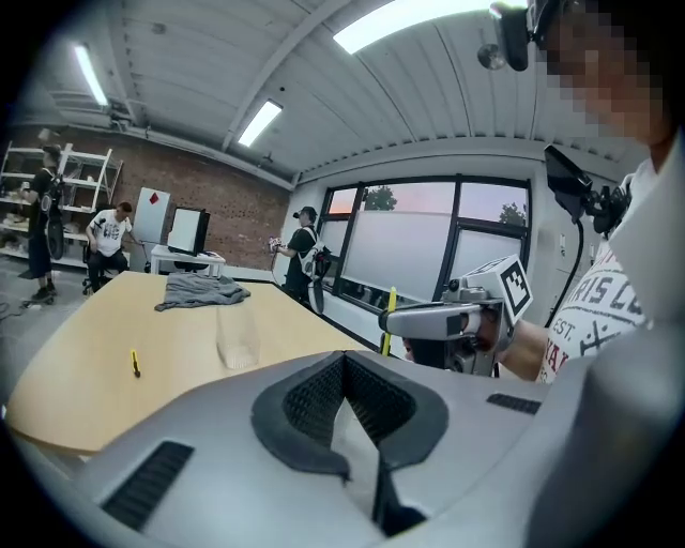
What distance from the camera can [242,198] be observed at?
3.168 metres

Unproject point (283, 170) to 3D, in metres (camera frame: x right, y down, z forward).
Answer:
(-1.509, -2.588, 3.514)

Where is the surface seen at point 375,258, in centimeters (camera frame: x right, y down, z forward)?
(52.7, -25.5, 264.6)

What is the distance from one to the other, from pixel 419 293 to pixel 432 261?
18.99 inches

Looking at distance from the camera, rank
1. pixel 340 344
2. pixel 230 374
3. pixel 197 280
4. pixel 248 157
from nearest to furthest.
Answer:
pixel 230 374 < pixel 340 344 < pixel 197 280 < pixel 248 157

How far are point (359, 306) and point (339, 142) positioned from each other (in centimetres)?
279.9

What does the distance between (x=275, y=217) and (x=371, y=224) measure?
255.9 centimetres

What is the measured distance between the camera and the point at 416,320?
15.3 cm

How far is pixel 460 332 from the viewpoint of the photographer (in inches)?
5.63

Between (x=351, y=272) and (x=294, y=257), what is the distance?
116.4 cm

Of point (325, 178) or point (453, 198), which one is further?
point (325, 178)

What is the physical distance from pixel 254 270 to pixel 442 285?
3932 mm

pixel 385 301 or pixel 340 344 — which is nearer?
pixel 340 344

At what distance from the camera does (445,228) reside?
76.21 inches

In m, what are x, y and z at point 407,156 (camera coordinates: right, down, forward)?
(0.898, -1.651, 1.899)

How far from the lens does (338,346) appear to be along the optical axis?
60.6 centimetres

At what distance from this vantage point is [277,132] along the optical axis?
2095 millimetres

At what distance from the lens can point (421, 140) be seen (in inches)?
68.95

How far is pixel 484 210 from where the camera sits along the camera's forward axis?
1617 millimetres

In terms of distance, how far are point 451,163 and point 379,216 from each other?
136.9 centimetres

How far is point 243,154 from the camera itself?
2.754 m

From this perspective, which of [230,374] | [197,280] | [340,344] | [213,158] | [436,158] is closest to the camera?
[230,374]

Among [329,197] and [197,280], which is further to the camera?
[329,197]
